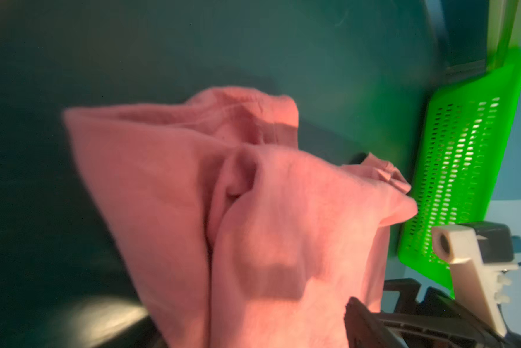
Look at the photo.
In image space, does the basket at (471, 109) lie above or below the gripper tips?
above

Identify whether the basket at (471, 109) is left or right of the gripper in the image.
right

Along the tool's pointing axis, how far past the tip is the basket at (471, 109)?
24.1 cm

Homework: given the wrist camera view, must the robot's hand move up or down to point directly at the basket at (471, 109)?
up

